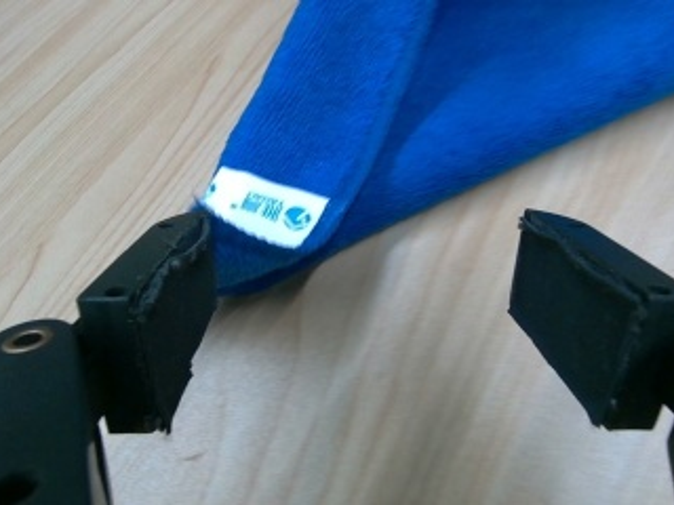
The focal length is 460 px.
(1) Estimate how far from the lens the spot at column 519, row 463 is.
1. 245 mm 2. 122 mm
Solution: 2. 122 mm
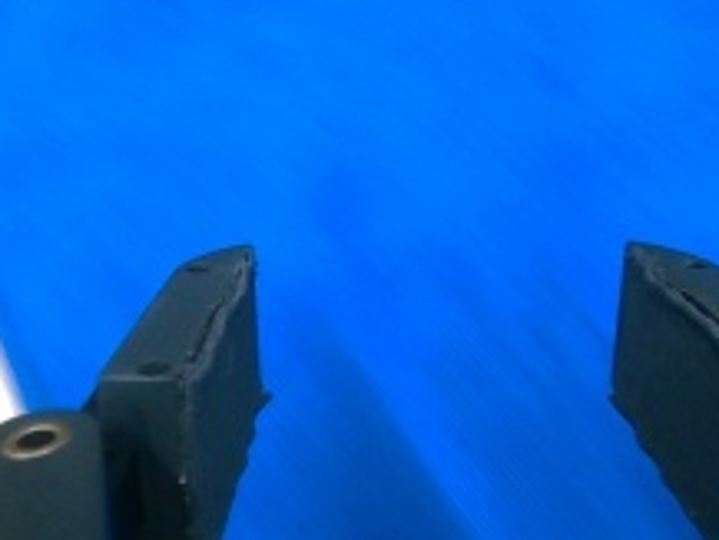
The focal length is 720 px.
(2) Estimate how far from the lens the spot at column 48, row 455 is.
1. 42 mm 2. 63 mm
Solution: 2. 63 mm
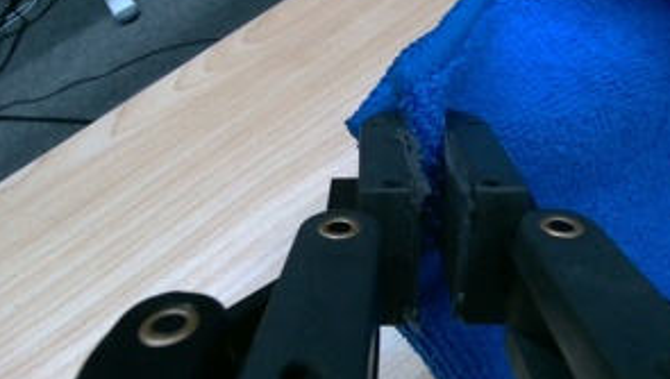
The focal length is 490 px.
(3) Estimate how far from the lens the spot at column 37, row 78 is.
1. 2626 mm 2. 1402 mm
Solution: 2. 1402 mm
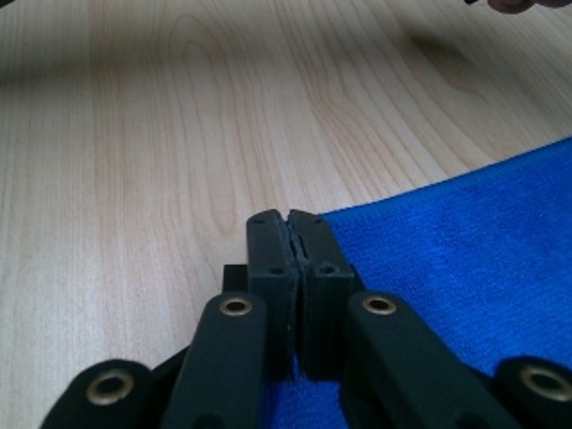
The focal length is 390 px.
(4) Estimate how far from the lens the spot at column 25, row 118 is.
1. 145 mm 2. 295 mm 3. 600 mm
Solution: 1. 145 mm
